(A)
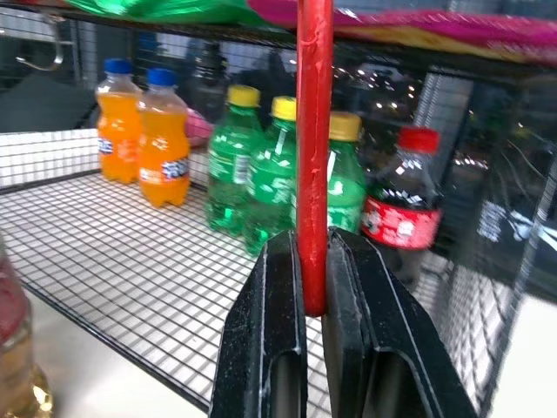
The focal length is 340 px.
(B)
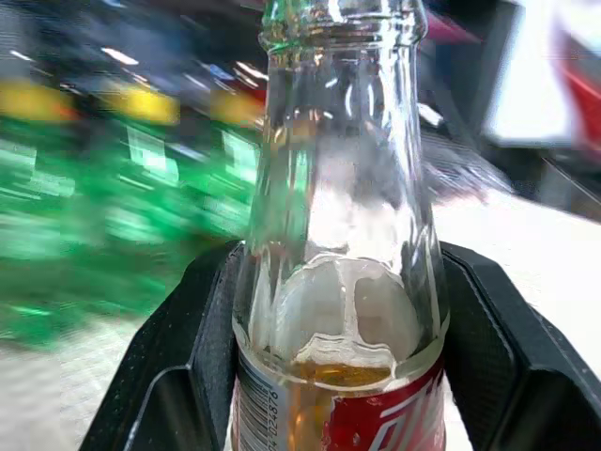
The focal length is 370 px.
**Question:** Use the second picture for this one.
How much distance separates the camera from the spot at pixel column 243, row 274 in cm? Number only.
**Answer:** 7.7

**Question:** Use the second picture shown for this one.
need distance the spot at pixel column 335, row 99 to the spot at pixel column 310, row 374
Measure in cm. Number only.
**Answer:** 5.1

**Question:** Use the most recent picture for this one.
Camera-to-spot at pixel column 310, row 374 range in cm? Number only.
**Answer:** 6.6

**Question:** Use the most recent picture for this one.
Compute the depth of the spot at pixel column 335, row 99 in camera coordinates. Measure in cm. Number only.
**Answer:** 7.1

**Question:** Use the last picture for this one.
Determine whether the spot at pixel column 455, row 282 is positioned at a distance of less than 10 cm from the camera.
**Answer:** yes

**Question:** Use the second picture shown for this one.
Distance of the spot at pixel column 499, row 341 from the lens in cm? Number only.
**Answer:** 6.3

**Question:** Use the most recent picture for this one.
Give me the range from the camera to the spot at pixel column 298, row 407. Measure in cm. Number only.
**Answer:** 6.7

